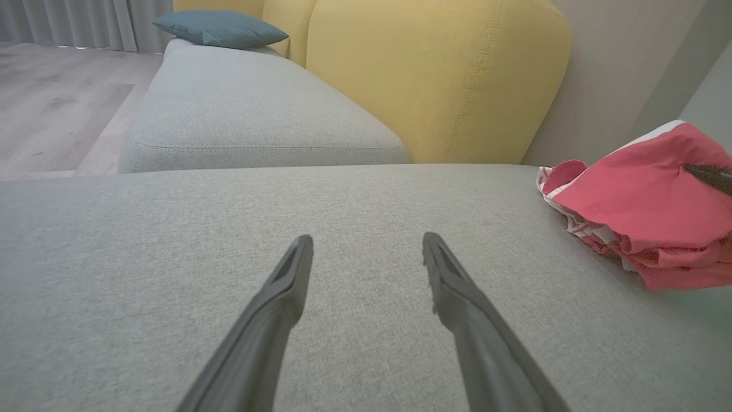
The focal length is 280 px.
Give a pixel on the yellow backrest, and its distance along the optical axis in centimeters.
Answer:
(434, 80), 61.4 centimeters

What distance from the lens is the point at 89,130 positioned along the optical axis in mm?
1102

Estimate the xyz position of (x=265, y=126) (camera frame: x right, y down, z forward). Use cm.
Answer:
(-18.6, -17.0, 51.3)

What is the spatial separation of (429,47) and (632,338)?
25.09 inches

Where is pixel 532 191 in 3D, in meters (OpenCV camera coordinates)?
(0.247, -0.040, 0.412)

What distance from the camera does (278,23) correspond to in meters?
1.711

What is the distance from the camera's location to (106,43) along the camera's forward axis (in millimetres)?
2466

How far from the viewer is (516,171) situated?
1.674 ft

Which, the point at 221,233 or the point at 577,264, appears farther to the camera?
the point at 577,264

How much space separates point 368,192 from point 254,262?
157 mm

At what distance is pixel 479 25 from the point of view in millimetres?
523

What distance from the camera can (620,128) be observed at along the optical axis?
22.86 inches

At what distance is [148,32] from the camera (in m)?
2.563

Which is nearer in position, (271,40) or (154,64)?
(271,40)

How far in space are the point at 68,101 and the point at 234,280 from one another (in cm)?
192.1

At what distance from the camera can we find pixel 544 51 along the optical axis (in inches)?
22.17

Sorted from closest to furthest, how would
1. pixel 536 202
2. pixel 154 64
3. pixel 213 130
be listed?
pixel 536 202 < pixel 213 130 < pixel 154 64

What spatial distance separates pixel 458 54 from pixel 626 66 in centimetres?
35.8
